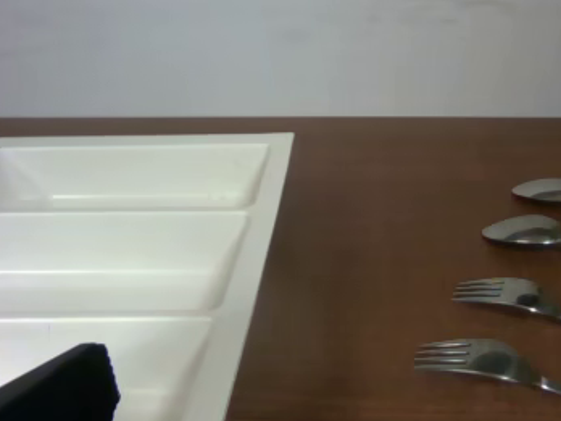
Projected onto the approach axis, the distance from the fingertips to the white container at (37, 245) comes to 25.2 centimetres.
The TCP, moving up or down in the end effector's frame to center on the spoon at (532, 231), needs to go 13.3 centimetres down.
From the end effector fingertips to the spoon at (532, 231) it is 33.6 centimetres.
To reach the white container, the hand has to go left.
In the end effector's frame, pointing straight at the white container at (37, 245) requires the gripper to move down.
